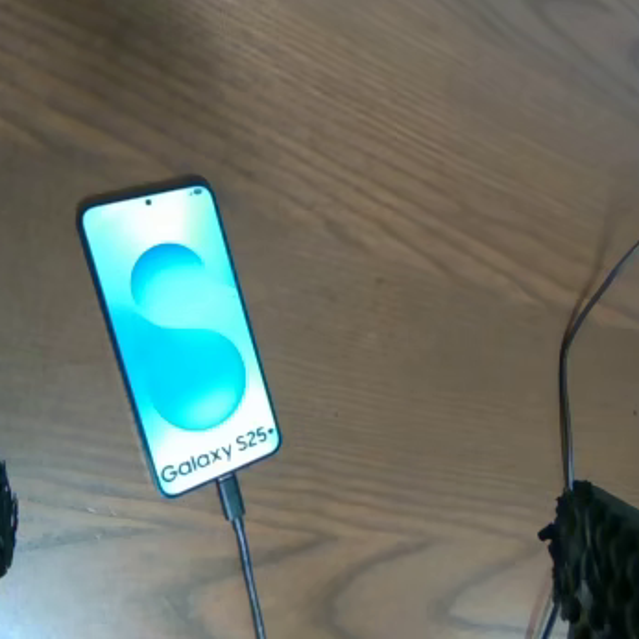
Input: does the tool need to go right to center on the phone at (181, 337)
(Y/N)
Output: N.
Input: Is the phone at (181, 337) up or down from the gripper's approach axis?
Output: down
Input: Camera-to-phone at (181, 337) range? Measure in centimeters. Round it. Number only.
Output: 32
